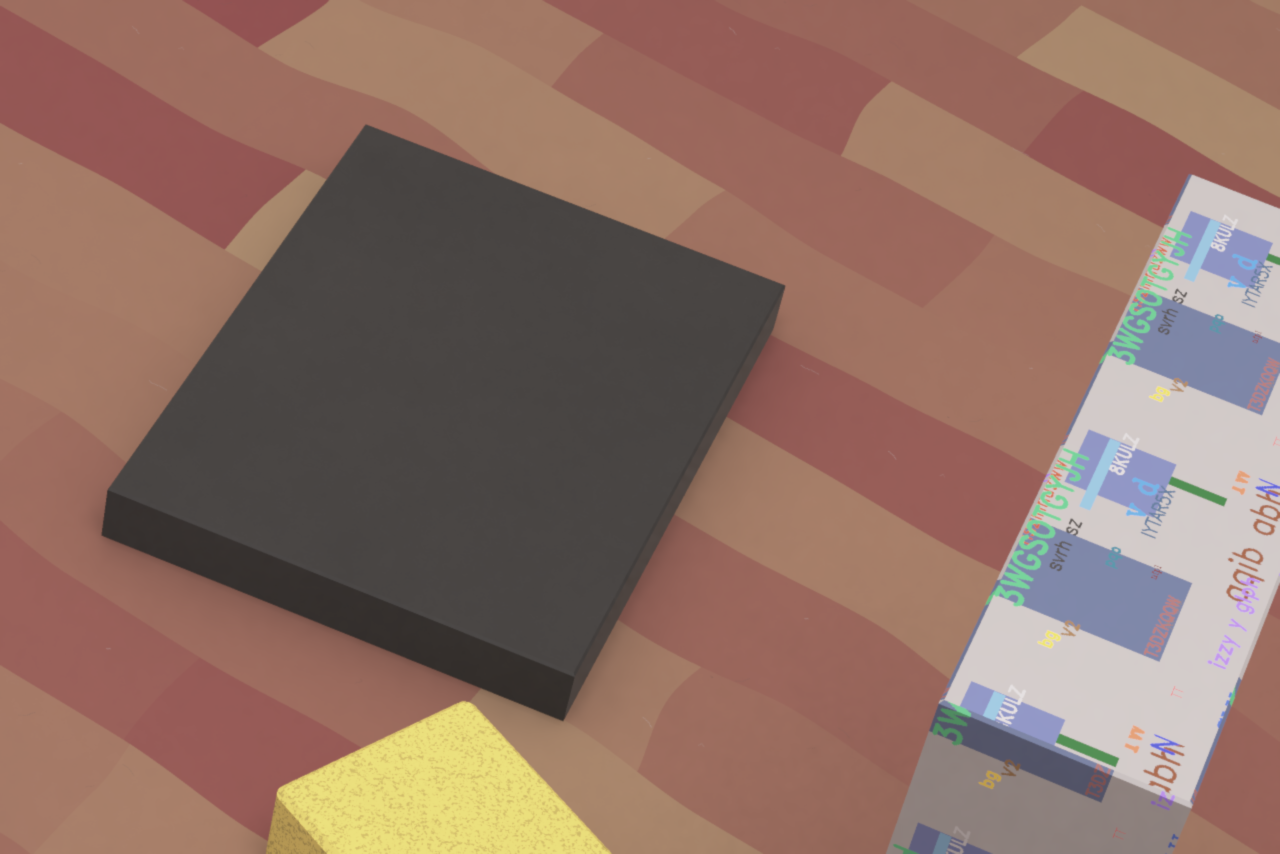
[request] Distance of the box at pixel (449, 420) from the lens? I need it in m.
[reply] 1.24 meters
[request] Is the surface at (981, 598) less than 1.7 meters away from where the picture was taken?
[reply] yep
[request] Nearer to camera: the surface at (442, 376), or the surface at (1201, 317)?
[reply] the surface at (1201, 317)
